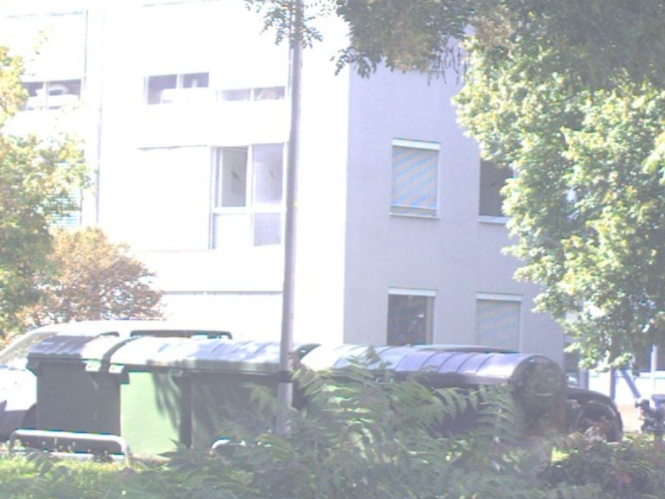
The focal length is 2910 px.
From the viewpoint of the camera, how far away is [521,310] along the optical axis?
62265 millimetres

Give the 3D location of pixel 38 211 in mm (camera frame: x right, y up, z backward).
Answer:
(-5379, 689, -53280)

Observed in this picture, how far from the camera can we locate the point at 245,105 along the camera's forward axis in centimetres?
6166

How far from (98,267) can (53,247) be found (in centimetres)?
849

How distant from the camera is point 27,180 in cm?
4885

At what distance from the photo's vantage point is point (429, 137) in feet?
198

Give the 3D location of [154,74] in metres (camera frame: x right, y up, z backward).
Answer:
(-3.88, 3.80, -63.43)

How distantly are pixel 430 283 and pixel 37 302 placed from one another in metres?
12.8

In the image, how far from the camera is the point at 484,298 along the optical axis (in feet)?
202

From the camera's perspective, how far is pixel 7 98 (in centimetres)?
5012

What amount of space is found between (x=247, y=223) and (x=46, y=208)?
12580 millimetres

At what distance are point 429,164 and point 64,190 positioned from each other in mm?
12881

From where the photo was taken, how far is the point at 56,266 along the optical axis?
49.5 metres

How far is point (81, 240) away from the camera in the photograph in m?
58.7

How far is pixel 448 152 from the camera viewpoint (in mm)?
60875

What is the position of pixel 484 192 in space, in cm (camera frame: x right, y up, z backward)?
(323, 120, -6146)
